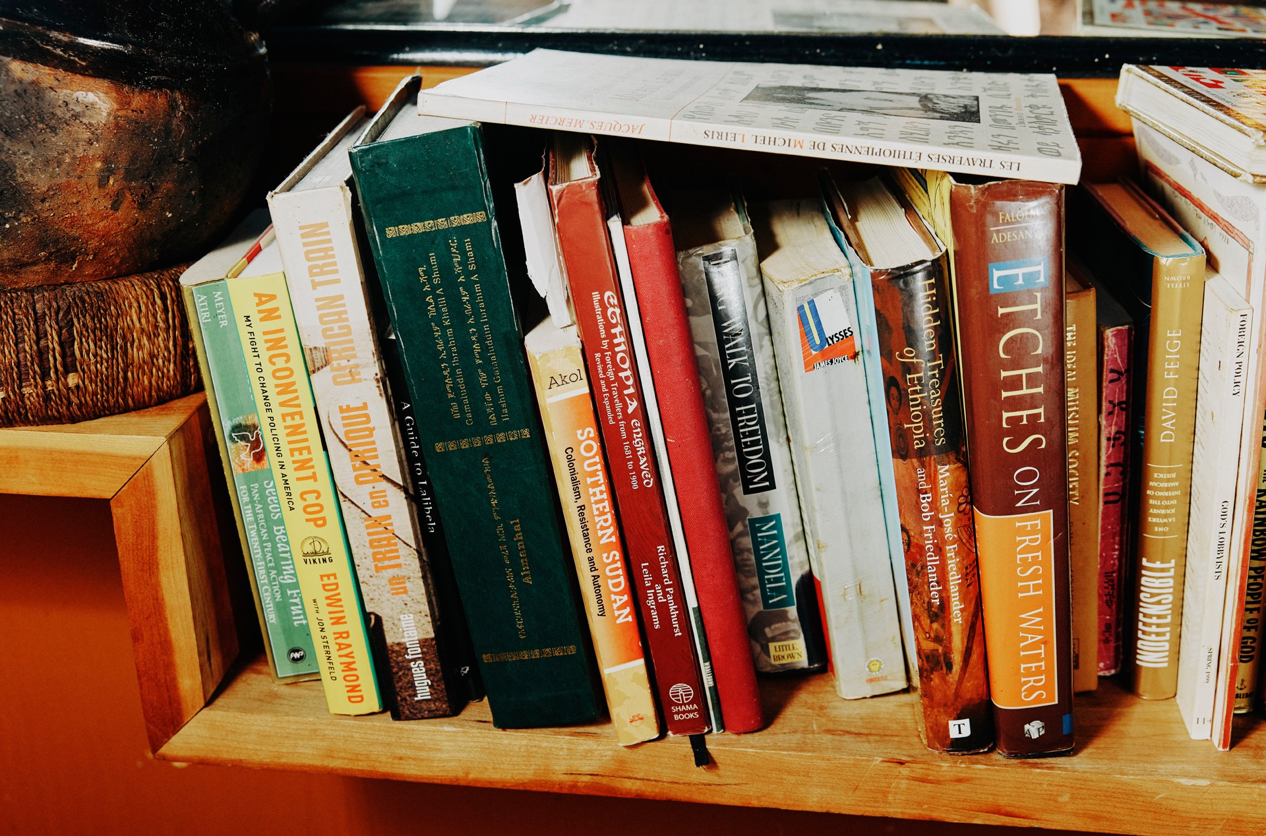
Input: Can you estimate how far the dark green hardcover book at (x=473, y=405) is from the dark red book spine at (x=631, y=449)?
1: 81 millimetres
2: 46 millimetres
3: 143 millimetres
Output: 1: 81 millimetres
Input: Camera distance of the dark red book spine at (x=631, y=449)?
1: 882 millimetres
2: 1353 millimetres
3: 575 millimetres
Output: 3: 575 millimetres
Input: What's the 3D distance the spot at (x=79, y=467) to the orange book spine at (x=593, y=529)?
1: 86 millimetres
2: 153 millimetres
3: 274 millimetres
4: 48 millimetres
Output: 3: 274 millimetres
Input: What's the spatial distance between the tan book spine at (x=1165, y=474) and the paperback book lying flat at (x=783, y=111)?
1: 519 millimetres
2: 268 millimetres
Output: 2: 268 millimetres
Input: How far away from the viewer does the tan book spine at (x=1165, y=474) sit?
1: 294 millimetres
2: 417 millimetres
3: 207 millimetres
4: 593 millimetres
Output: 4: 593 millimetres
